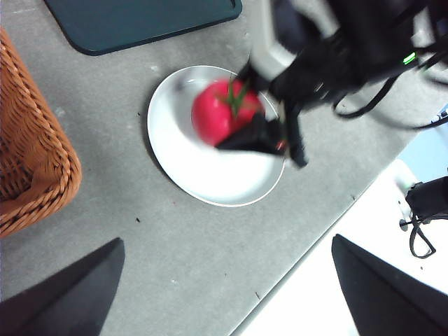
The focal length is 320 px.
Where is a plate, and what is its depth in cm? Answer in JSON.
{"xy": [221, 178], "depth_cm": 39.0}
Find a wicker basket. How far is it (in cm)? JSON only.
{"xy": [39, 162], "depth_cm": 27.7}
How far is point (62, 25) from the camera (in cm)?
35.7
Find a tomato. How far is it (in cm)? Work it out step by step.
Location: (226, 106)
Endpoints: (209, 86), (237, 130)
Size in the image = sqrt((237 - 209)**2 + (130 - 86)**2) = 52 px
True size ~ 5.7 cm
Depth = focal length * true size / size in the image = 320 * 5.7 / 52 = 35.1 cm
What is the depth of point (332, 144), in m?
0.503
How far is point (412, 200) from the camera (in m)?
0.545
